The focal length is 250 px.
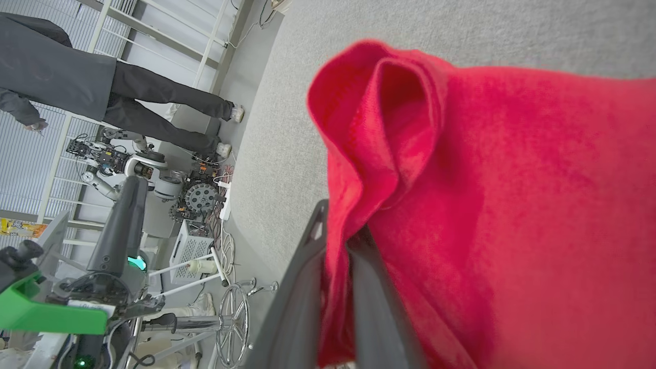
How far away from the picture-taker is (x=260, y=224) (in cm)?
34.5

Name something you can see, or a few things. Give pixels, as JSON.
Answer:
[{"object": "fabric", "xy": [512, 205]}]

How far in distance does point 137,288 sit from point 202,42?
3090 millimetres

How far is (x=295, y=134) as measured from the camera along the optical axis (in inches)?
11.86

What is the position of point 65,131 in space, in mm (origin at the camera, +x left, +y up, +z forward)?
(2051, 404, 1887)

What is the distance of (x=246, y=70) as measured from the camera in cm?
222.2

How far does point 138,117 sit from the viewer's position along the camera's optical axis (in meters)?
1.451

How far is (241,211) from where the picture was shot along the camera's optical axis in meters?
0.410

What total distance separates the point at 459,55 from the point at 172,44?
3.173 m

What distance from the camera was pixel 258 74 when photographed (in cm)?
191.3

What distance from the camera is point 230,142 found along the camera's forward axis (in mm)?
1864

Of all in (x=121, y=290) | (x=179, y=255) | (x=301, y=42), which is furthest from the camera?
(x=179, y=255)

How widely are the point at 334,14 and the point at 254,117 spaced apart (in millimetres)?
223

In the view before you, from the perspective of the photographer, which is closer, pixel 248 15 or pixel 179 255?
pixel 179 255

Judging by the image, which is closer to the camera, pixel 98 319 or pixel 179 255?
pixel 98 319

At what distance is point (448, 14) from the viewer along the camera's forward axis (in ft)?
0.532

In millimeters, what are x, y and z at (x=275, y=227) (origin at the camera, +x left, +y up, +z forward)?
(62, -53, 306)

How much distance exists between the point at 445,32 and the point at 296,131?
0.602 ft
